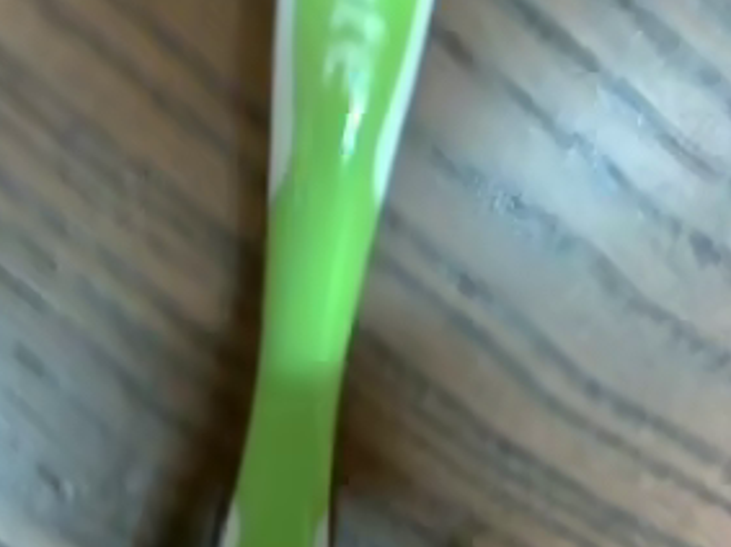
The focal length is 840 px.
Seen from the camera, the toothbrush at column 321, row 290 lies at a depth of 0.080m.
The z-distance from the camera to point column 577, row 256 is 0.090m.
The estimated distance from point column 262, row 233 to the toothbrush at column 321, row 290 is 0.011m.
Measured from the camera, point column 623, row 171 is 0.088m away.
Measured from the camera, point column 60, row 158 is 0.082m away.
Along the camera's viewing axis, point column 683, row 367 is 0.095m out.
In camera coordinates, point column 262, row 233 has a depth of 0.086m.
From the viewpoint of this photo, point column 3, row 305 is 0.085m away.
